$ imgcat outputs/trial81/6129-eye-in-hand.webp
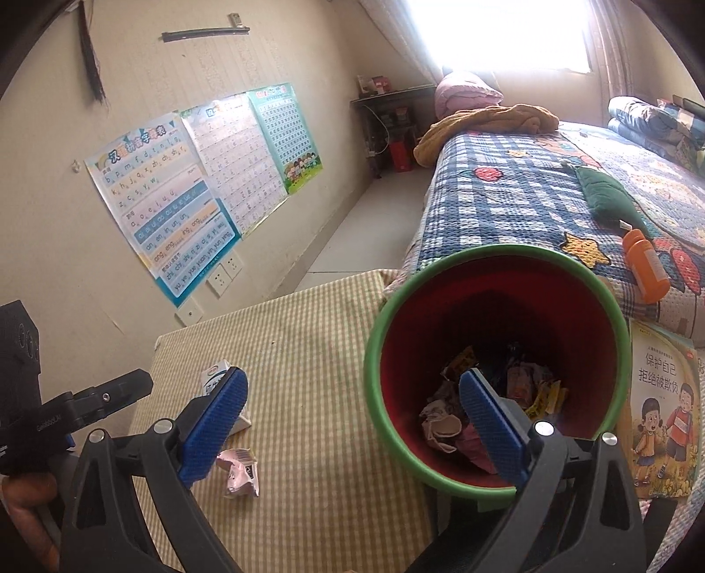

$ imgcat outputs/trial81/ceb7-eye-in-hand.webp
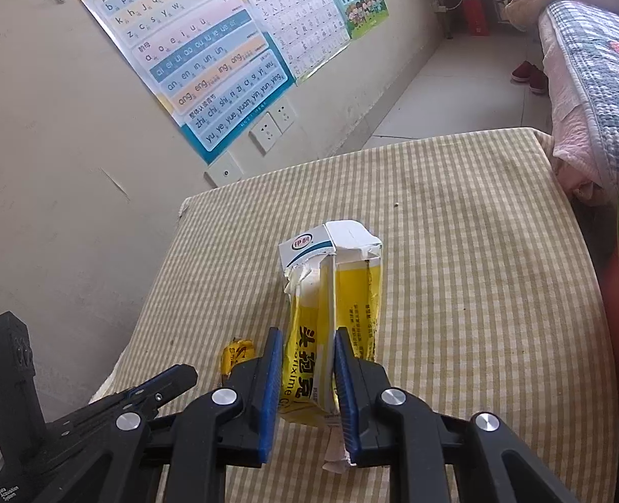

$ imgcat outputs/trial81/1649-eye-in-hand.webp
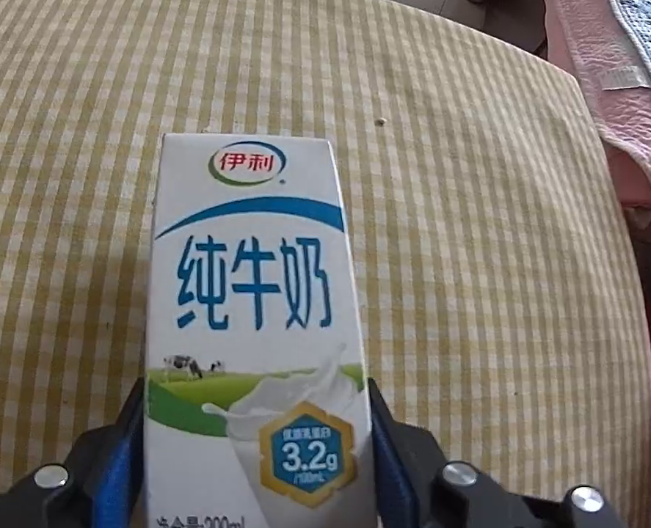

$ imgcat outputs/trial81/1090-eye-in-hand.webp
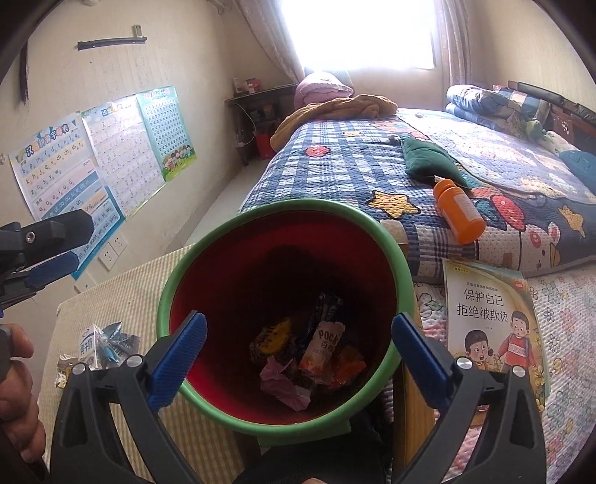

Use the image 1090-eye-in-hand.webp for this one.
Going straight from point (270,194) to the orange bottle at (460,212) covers 36 cm.
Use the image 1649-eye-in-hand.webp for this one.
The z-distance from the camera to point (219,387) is 9 cm.
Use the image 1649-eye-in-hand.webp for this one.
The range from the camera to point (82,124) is 16 cm.
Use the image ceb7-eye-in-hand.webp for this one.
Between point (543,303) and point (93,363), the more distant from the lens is point (93,363).
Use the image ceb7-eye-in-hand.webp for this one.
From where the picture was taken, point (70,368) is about 54 cm away.
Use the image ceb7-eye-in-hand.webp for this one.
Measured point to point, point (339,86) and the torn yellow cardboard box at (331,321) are 111 cm apart.
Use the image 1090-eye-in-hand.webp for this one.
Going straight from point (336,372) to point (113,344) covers 34 cm.
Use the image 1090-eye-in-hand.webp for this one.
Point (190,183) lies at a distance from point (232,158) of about 76 cm.
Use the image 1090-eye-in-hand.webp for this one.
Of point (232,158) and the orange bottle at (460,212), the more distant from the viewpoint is point (232,158).
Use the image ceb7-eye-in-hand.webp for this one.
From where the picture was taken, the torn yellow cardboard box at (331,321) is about 12 cm away.
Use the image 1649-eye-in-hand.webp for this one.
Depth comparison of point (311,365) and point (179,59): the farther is point (179,59).
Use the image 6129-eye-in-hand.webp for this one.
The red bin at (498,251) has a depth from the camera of 26 cm.
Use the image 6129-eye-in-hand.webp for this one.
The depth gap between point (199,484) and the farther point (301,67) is 93 cm.
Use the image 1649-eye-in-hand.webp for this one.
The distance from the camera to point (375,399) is 11 cm.
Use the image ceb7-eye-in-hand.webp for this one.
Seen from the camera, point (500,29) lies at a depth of 150 cm.
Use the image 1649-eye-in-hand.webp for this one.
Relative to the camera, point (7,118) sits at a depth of 15 cm.
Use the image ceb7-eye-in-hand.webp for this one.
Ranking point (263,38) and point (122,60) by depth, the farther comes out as point (263,38).
